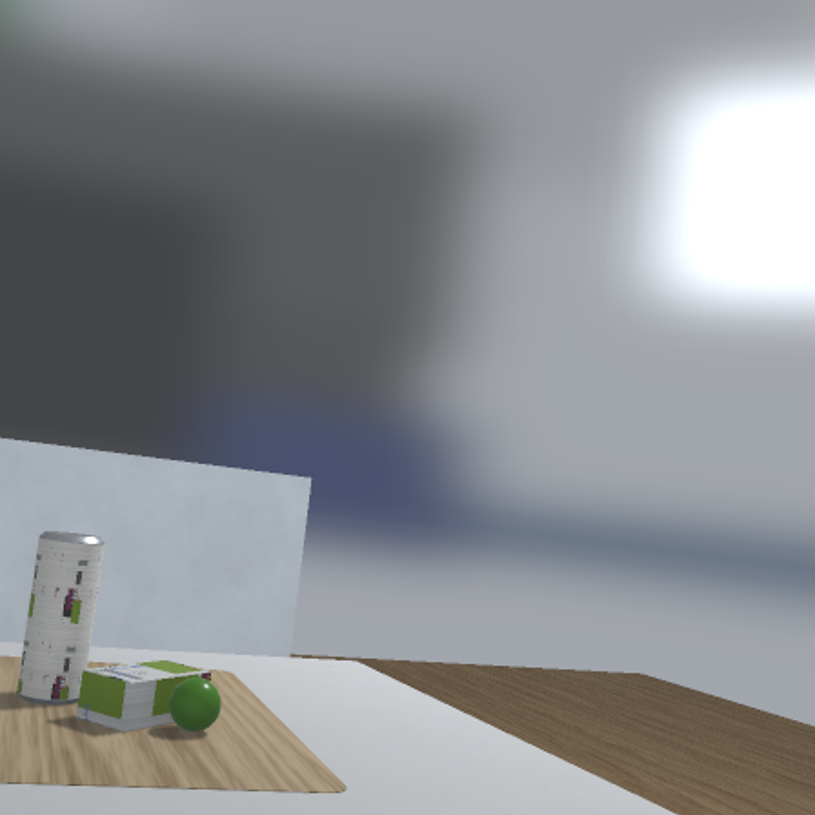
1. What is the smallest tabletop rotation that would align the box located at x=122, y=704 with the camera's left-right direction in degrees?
63
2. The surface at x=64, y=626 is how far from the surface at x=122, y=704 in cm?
9.3
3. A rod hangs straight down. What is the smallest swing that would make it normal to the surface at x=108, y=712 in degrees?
90
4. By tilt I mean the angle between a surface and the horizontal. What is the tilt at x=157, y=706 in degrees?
90
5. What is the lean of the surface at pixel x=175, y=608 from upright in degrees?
0
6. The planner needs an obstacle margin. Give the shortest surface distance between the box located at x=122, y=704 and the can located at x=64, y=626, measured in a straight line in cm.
3.2
